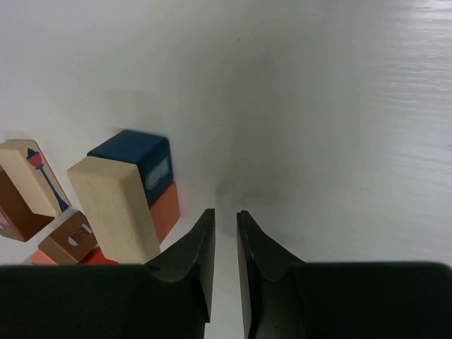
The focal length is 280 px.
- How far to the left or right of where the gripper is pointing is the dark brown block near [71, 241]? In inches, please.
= left 4.7
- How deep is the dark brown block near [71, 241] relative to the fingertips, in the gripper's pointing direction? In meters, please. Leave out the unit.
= 0.019
